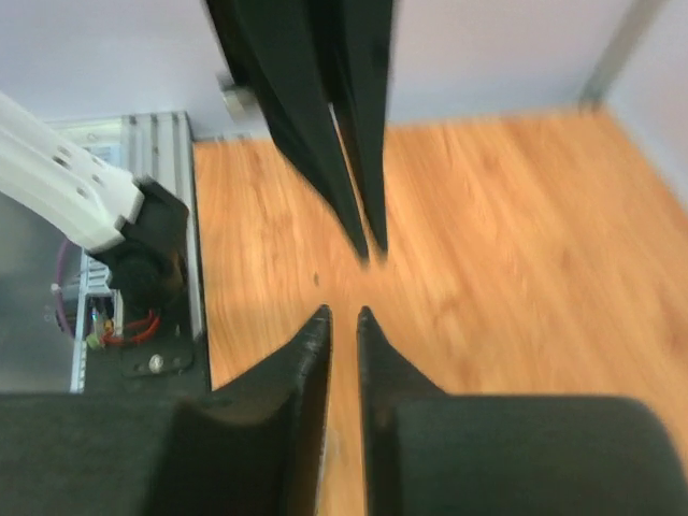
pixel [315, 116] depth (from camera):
162 millimetres
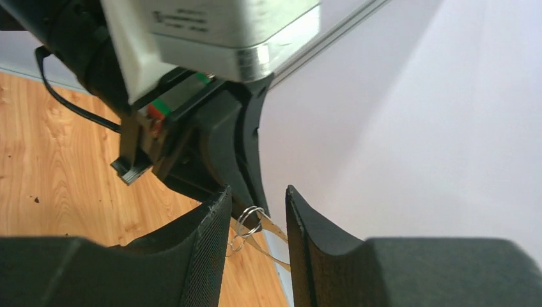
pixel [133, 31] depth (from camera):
85 millimetres
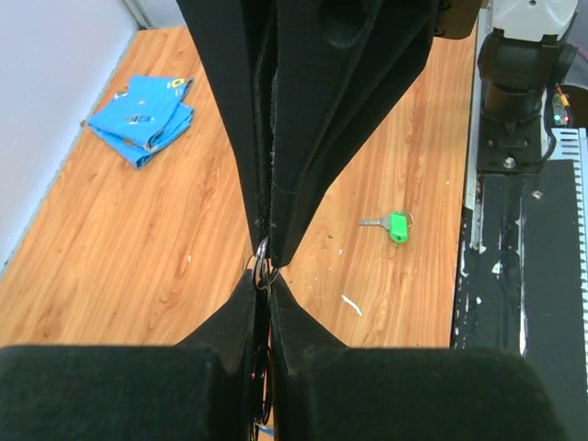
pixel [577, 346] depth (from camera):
408 millimetres
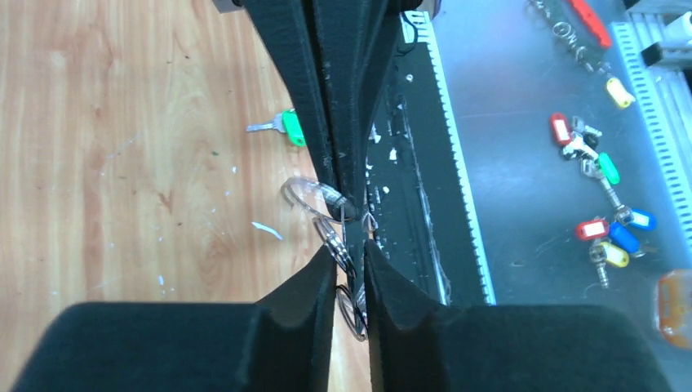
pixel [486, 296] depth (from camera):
402 millimetres
